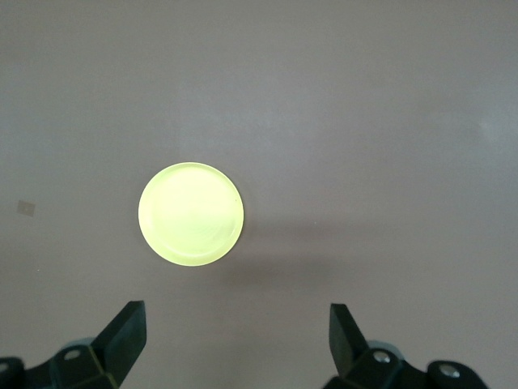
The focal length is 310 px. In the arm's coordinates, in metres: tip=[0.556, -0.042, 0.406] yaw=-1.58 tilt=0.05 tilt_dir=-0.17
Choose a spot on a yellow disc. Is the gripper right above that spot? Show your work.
Yellow disc: pixel (191, 214)
Going straight down, the gripper lands at: (251, 214)
Offset right in the picture ~ -0.108 m
Offset up in the picture ~ 0.002 m
Picture right, in the arm's axes = (cos(yaw), sin(yaw)) = (cos(-1.58), sin(-1.58)) = (-0.009, -1.000)
Picture up, in the arm's axes = (-sin(yaw), cos(yaw)) = (1.000, -0.009)
Move = offset right * picture right + offset up * picture up = -0.108 * (-0.009, -1.000) + 0.002 * (1.000, -0.009) = (0.003, 0.108) m
Target = tip + move = (0.556, -0.042) + (0.003, 0.108) = (0.559, 0.066) m
Distance to move = sqrt(0.003**2 + 0.108**2) = 0.108 m
Lined up (within 0.02 m)? 0.108 >= 0.02, so no
